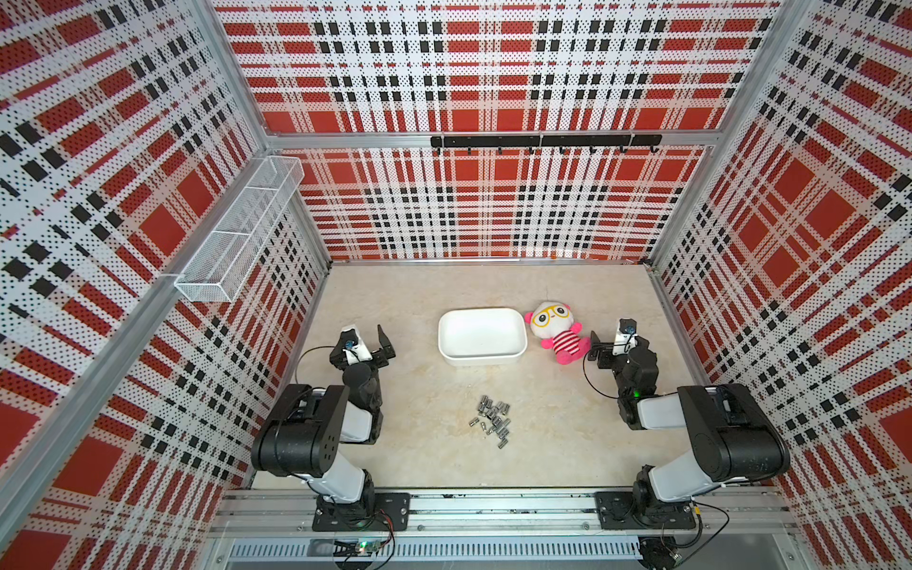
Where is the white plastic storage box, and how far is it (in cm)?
(464, 335), 106.5 cm
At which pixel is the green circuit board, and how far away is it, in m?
(364, 548), 0.701 m
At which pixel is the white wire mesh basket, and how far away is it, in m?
(214, 271), 0.694 m
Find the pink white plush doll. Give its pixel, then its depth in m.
(553, 322), 0.983 m
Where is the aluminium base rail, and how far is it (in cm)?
(444, 530), 74.8 cm
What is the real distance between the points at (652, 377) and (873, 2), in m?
0.741
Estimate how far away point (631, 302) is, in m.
1.126
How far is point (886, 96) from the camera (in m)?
0.568
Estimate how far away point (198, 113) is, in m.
0.716
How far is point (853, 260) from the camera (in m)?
0.618
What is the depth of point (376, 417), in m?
0.723
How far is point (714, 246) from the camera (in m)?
0.973
